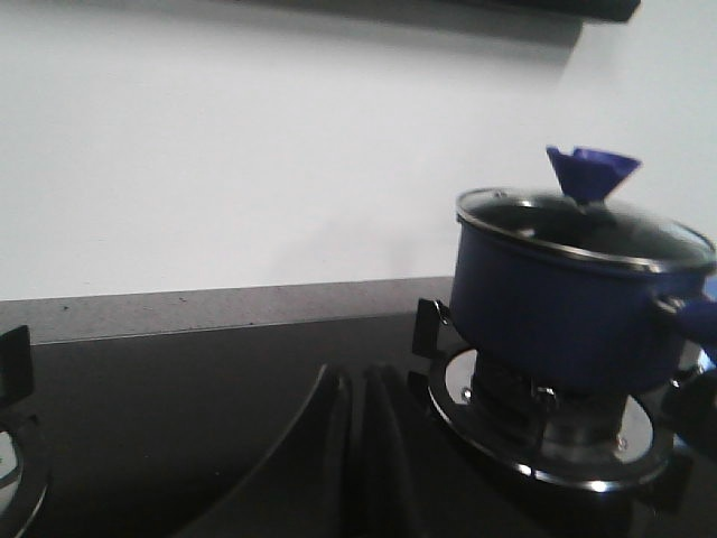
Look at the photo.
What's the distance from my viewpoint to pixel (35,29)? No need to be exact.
~0.45 m
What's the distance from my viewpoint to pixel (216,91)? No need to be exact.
~0.52 m
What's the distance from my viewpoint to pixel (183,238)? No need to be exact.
~0.55 m
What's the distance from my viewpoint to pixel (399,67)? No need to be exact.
~0.58 m
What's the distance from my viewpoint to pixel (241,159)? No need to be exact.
~0.55 m
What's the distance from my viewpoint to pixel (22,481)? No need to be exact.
~0.30 m
